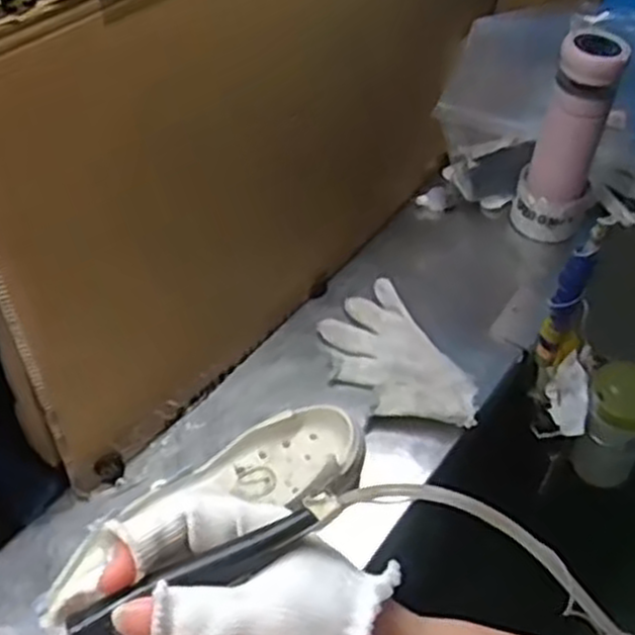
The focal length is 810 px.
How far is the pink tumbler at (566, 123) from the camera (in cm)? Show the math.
Edge pixels: (599, 30), (541, 241)
Real size ≈ 24.3 cm
Size in pixels = √((599 - 541)² + (241 - 30)²) = 219 px
Distance = focal length · real size / size in pixels = 810 · 24.3 / 219 = 89.9 cm
